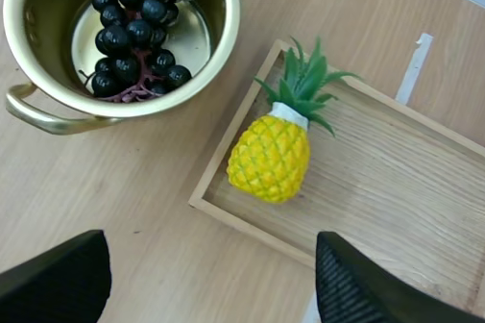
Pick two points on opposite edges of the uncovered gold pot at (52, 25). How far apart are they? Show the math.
Real span ≈ 16.5 cm
Opposite edges: (4, 25), (239, 17)
Apparent span = √((239 - 4)² + (25 - 17)²) = 235 px
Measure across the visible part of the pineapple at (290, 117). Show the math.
Real span ≈ 12.3 cm
Opposite edges: (261, 198), (319, 40)
Apparent span = √((319 - 261)² + (198 - 40)²) = 168 px
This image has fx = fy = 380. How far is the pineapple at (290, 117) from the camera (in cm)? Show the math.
Depth = focal length · real span / apparent span = 380 · 12.3 / 168 = 27.8 cm
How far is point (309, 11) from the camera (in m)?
0.362
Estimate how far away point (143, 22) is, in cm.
28.7
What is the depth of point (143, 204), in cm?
31.3
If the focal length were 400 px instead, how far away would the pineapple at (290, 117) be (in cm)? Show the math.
Depth = focal length · real span / apparent span = 400 · 12.3 / 168 = 29.3 cm
